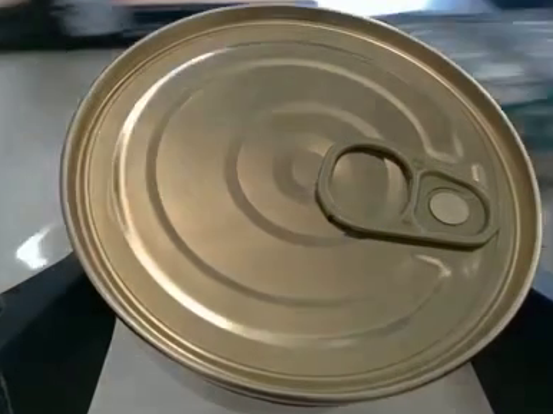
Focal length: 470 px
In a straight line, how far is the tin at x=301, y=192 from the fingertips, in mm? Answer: Roughly 29 mm.
